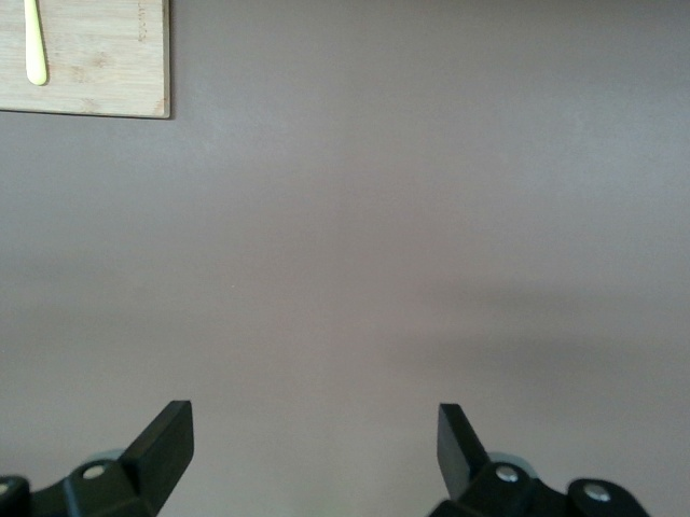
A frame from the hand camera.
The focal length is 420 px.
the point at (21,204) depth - 57.0 cm
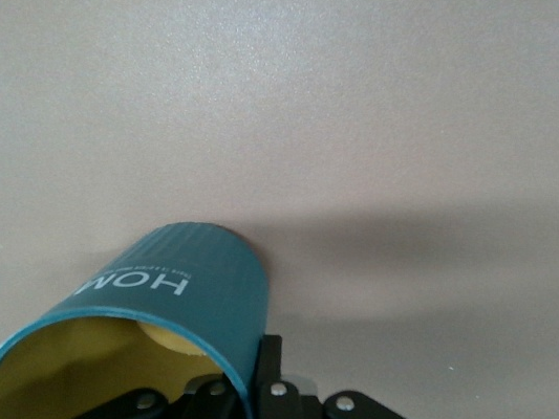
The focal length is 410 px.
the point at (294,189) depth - 19.8 cm
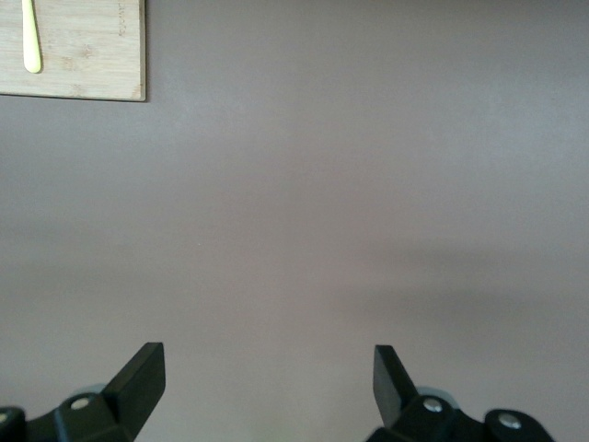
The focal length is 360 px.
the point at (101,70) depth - 52.8 cm
